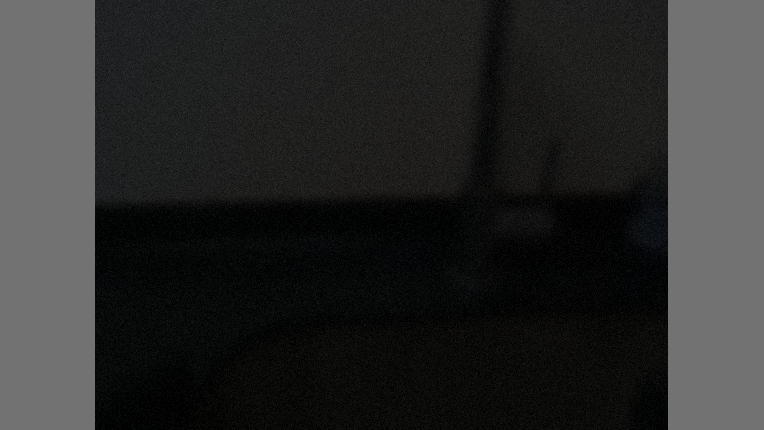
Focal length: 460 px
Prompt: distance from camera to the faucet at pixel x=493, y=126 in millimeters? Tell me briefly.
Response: Roughly 380 mm from the viewpoint.

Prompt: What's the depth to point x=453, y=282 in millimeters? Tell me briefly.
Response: 425 mm.

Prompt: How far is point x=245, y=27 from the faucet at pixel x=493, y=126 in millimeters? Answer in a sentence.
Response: I get 242 mm.

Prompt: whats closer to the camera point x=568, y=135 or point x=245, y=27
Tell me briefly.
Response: Point x=245, y=27.

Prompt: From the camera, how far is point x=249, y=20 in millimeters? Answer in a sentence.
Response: The camera is 422 mm from point x=249, y=20.

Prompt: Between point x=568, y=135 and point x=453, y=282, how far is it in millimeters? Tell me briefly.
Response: 214 mm

